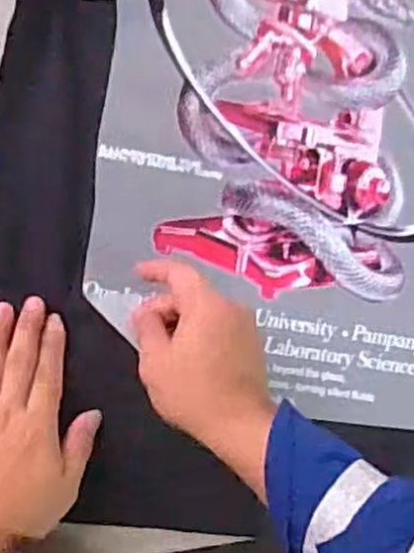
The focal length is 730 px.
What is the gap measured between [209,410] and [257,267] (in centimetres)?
15.6

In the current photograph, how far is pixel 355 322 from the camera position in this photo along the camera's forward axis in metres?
0.584

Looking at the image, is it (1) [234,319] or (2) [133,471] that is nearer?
(1) [234,319]

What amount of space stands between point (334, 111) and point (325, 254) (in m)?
0.115

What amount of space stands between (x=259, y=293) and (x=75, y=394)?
0.161 metres

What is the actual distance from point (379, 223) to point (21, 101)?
293mm

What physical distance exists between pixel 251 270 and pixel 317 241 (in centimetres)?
6.0

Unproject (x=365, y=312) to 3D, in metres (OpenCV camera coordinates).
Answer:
(0.126, 0.030, 0.589)

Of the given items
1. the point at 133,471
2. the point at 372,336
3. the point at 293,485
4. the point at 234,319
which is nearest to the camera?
the point at 293,485

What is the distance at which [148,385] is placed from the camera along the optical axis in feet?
1.546

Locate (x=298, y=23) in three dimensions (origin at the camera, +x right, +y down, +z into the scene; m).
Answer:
(0.072, -0.198, 0.624)

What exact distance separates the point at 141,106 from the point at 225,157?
75mm

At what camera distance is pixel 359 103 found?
61.9 centimetres

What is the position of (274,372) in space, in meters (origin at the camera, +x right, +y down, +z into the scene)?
(0.053, 0.075, 0.568)

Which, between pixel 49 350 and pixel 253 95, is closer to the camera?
pixel 49 350

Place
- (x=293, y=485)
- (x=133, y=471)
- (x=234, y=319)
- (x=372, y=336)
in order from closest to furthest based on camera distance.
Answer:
(x=293, y=485) < (x=234, y=319) < (x=133, y=471) < (x=372, y=336)

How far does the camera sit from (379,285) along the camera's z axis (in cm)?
59.5

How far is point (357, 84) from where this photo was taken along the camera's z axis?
0.622 m

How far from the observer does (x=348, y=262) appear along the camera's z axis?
595 mm

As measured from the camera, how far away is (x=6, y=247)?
548mm

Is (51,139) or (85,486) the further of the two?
(51,139)

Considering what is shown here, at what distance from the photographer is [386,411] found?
576 mm

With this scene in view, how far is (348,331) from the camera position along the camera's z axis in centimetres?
58.2
